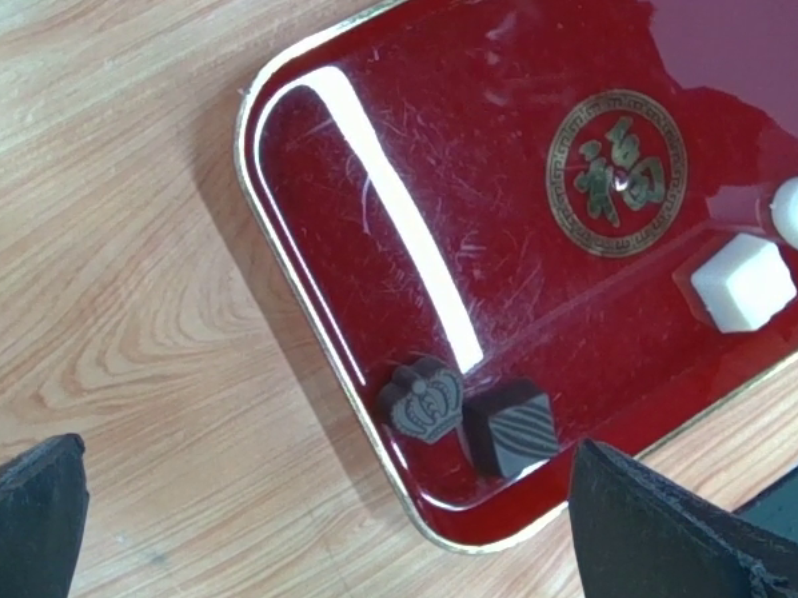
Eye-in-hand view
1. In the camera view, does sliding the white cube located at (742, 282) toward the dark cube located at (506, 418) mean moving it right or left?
left
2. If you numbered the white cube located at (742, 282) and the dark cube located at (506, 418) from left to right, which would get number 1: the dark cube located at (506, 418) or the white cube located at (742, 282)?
the dark cube
